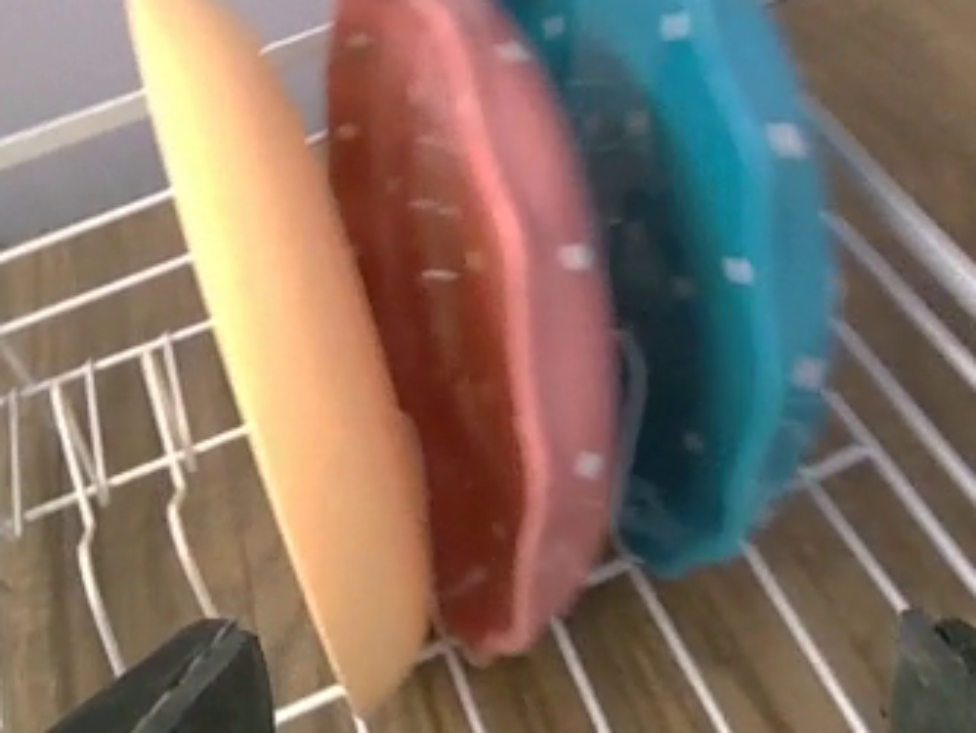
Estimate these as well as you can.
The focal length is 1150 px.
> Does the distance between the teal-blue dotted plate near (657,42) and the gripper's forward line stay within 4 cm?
Yes.
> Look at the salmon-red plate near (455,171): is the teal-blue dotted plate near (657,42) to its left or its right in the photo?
Right.
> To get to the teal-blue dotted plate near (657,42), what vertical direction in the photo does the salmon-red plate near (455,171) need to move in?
Up.
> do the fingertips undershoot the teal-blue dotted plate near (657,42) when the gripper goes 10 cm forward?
Yes.
